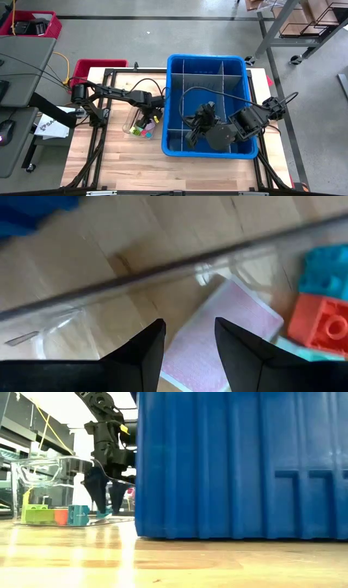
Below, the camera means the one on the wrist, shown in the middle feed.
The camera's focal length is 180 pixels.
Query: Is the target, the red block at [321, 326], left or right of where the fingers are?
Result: right
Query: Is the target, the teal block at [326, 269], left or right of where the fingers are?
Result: right
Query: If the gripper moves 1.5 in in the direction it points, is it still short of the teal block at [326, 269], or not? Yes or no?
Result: No
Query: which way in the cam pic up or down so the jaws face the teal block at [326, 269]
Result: up
